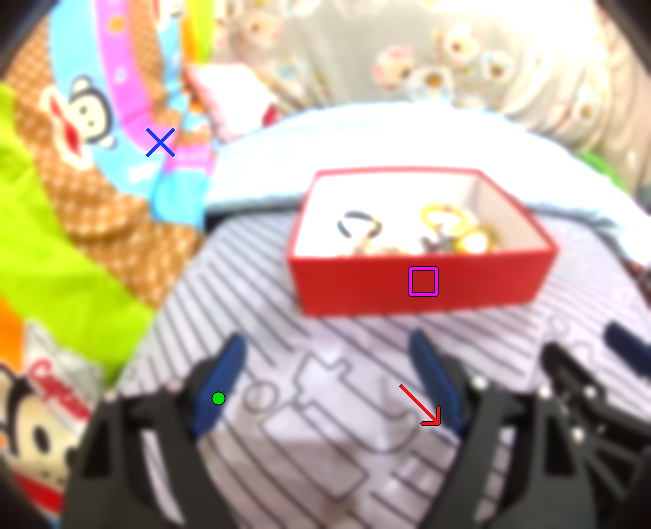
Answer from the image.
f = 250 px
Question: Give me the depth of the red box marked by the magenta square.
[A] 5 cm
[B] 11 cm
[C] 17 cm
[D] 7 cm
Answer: [C]

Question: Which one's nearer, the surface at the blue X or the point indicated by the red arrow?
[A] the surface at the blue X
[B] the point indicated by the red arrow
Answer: [B]

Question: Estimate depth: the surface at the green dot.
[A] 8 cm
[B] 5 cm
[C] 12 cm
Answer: [A]

